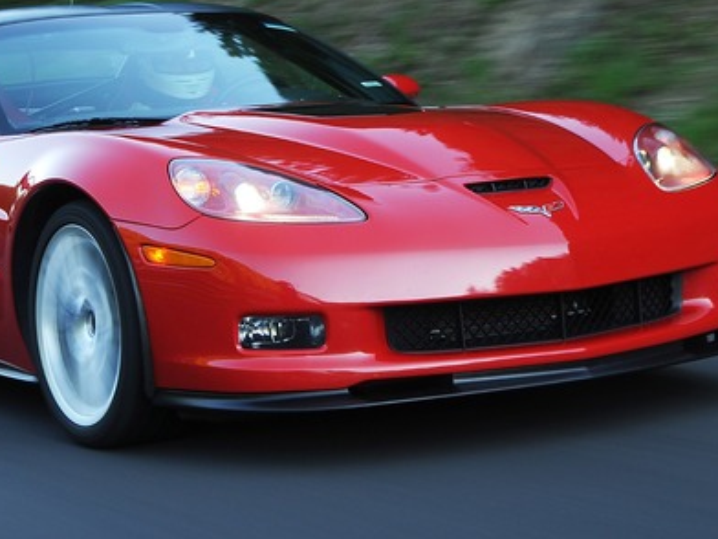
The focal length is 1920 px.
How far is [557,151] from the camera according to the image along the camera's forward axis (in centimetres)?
499

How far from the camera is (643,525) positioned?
3.86 metres

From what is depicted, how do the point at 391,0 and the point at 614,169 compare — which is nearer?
the point at 614,169

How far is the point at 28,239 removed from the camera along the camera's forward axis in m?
5.16

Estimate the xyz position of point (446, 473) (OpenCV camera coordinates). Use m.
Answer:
(0.20, 0.46, 4.39)

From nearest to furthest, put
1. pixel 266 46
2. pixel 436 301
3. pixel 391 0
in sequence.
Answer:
pixel 436 301 → pixel 266 46 → pixel 391 0

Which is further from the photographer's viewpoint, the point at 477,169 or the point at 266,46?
the point at 266,46

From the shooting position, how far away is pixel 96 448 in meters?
4.88

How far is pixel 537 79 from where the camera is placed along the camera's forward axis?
14331 mm

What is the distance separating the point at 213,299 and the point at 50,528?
0.70 metres

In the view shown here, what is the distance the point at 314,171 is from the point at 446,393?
0.65 meters

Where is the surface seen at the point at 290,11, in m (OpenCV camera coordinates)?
(-0.66, -2.49, 18.53)

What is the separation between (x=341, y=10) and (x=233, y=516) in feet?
45.4

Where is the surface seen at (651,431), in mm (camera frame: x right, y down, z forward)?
(707, 393, 4709)

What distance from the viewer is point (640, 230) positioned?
4748 millimetres

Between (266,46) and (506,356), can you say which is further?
(266,46)

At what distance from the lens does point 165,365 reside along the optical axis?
4.62m

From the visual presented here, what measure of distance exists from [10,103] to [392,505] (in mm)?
2092

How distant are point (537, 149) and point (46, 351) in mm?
1398

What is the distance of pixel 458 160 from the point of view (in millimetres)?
4789

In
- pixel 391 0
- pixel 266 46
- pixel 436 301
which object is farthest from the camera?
pixel 391 0

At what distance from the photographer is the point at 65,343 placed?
5.00 meters

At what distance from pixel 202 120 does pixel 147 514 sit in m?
1.40
